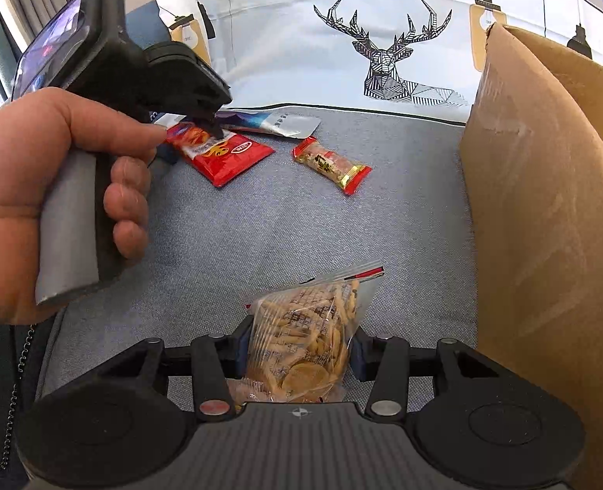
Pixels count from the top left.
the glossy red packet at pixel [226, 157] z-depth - 10 in
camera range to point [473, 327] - 6 in
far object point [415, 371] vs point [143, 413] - point [415, 371]
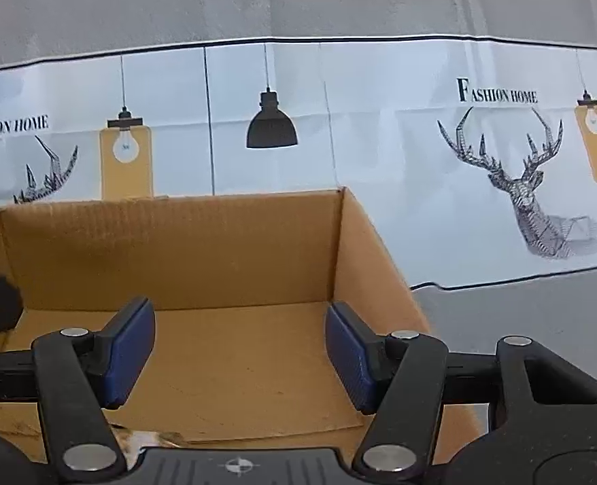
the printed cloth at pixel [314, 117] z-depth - 23 in
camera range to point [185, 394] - 13 in
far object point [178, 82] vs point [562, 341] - point [178, 82]
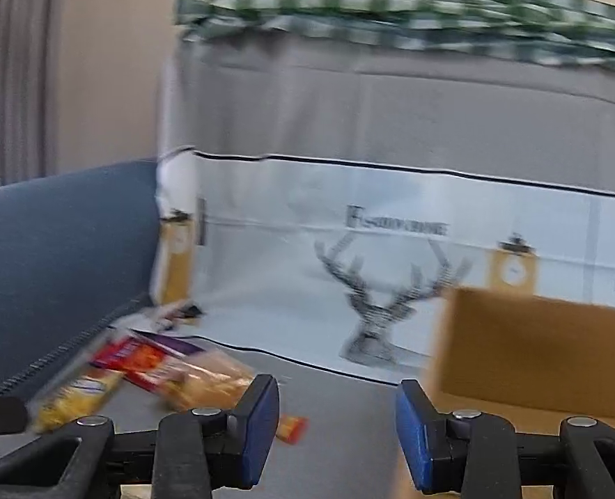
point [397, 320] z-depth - 25 in
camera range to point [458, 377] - 17 in
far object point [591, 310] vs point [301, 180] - point [301, 180]
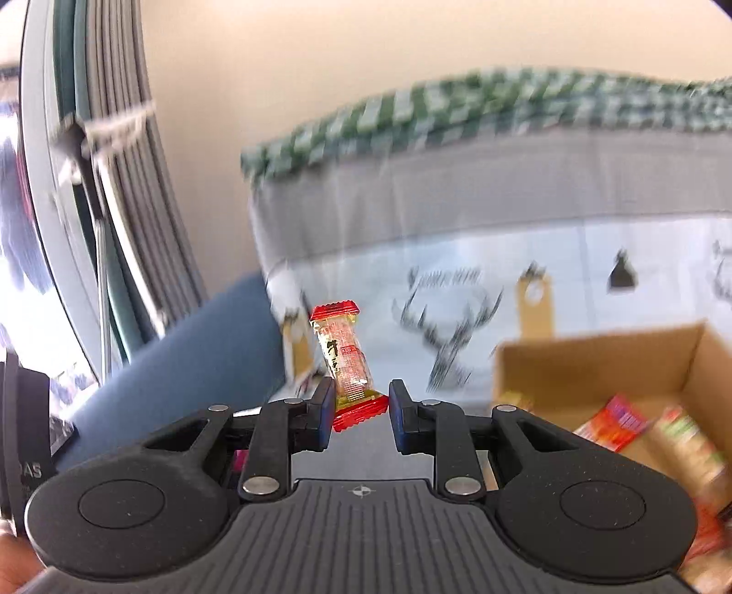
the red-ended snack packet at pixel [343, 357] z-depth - 6 in
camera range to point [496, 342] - 21 in
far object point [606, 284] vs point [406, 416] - point [606, 284]
